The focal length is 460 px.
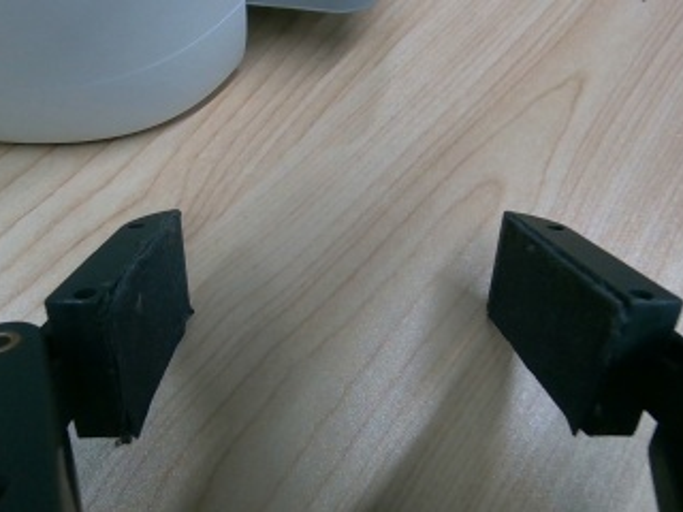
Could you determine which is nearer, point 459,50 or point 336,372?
point 336,372

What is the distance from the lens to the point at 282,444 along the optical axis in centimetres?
9.2

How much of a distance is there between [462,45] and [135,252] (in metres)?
0.119

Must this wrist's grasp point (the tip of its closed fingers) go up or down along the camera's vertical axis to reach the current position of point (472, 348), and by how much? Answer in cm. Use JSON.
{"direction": "down", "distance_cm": 2.5}

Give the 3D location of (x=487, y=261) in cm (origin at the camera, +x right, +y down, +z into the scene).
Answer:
(3.5, 0.1, 11.3)

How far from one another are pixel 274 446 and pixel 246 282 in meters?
0.036

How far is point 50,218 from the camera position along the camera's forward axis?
0.359 ft

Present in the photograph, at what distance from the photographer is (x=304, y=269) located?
108 millimetres

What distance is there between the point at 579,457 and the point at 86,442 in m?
0.098

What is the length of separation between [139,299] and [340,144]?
0.238 feet

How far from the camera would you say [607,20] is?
0.153 m

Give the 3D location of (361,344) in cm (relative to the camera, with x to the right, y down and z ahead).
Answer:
(0.4, 1.9, 10.2)

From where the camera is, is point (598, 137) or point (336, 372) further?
point (598, 137)

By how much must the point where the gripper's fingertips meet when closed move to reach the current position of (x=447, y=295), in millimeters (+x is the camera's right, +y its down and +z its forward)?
(27, 14, 1)

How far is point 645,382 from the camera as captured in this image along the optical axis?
66 mm

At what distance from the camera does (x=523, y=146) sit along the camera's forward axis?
12.9 cm

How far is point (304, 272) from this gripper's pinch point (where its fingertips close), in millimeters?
10

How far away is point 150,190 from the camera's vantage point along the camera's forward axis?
0.115m

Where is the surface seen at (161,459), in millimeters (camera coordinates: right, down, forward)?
(-36, 40, 89)

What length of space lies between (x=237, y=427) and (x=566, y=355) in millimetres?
62

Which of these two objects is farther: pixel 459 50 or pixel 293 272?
pixel 459 50

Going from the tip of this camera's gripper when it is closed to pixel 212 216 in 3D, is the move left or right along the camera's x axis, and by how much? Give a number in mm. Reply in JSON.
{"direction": "left", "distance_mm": 29}

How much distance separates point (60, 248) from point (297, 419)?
6.9cm

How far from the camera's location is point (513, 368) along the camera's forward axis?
0.102 metres

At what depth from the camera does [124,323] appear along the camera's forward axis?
0.216ft
